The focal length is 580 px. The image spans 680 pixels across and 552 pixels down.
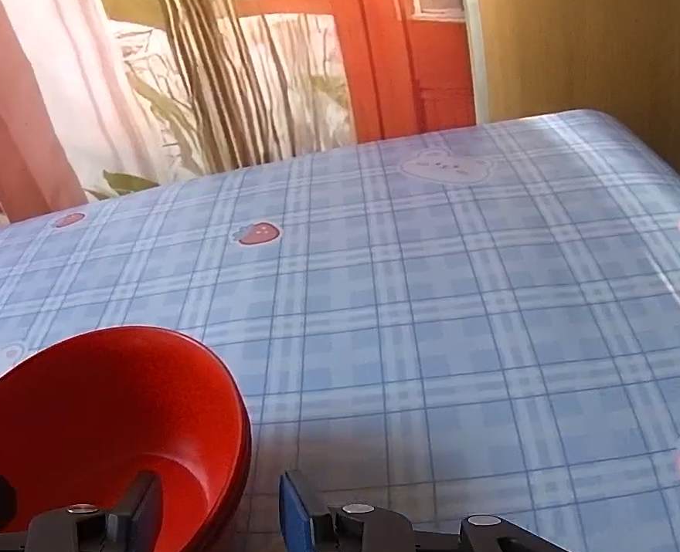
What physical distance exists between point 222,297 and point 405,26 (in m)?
0.28

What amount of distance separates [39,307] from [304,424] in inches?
8.10

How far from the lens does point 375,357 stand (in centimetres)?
25.5

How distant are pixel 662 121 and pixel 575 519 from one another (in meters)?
0.51

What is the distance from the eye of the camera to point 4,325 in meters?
0.32

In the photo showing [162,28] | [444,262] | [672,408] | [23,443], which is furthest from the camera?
[162,28]

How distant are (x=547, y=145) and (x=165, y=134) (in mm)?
335

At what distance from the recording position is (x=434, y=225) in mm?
331

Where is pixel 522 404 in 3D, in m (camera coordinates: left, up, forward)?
(-0.075, -0.049, 0.222)

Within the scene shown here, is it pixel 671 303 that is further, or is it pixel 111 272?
pixel 111 272

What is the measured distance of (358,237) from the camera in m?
0.33

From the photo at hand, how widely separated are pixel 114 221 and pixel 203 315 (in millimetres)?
158

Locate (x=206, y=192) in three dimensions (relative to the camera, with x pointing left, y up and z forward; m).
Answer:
(0.097, 0.063, 0.419)

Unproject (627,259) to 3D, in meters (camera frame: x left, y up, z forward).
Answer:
(-0.155, 0.013, 0.283)

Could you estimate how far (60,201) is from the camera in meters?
0.56

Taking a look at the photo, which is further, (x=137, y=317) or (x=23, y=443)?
(x=137, y=317)

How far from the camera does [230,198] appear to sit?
0.40 m

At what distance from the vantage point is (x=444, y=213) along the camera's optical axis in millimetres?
341

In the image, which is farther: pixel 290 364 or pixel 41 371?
pixel 290 364

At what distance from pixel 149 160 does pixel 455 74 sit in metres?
0.29

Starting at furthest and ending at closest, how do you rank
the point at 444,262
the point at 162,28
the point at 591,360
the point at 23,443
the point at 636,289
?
the point at 162,28 > the point at 444,262 > the point at 636,289 > the point at 591,360 > the point at 23,443

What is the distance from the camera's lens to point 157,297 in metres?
0.32

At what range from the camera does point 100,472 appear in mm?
188
